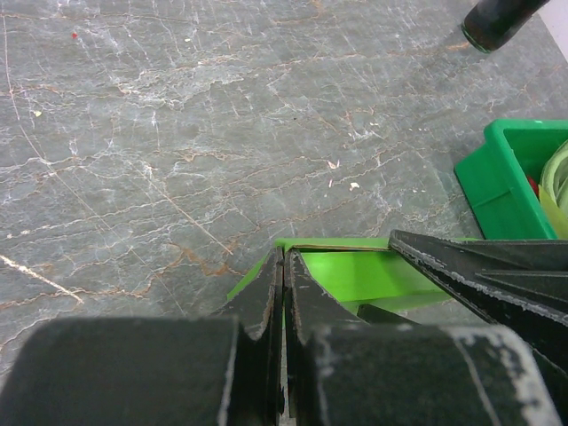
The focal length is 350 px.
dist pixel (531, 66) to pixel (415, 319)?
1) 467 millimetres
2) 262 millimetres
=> 1
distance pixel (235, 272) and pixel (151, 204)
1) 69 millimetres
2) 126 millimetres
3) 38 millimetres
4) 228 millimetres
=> 1
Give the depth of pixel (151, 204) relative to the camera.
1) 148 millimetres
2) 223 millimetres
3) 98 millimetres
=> 2
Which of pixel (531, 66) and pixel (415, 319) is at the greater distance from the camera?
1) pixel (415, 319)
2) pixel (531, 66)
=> 2
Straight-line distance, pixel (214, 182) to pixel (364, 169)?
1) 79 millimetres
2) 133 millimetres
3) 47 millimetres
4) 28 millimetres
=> 2
